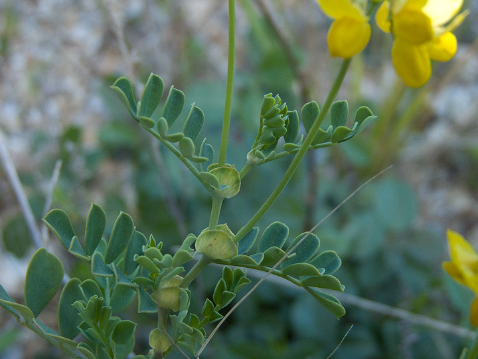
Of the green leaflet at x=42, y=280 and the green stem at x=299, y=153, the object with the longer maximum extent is the green stem.
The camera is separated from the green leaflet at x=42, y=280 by 12cm.
